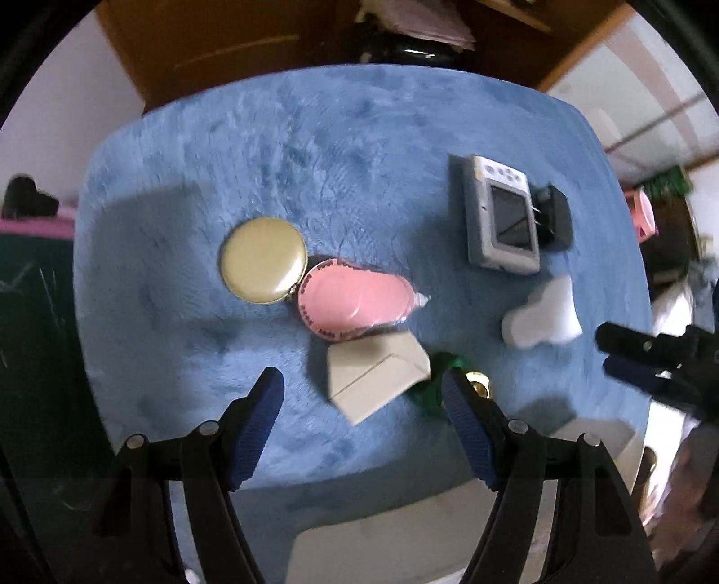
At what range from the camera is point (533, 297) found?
18.6cm

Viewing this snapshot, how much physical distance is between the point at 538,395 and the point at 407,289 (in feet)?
0.49

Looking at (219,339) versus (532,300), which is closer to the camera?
(219,339)

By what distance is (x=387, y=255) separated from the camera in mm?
174

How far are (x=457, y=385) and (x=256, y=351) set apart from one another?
0.12m

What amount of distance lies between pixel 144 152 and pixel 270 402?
22.0cm

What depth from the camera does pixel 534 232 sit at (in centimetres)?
17.4

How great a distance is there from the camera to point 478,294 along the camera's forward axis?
0.18 metres

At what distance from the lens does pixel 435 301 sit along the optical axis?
17.7 cm

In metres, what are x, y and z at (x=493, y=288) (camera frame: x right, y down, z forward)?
(0.097, -0.009, 0.186)

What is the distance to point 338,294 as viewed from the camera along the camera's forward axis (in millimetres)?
153

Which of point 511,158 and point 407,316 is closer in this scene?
point 407,316

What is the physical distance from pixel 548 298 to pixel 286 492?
0.24 m

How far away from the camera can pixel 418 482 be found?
16.6 cm

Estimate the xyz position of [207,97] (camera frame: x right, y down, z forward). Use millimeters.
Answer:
(-129, -173, 161)

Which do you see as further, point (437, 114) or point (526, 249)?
point (437, 114)

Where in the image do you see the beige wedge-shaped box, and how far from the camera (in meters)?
(375, 380), 0.146 meters

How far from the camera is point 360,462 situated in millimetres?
161
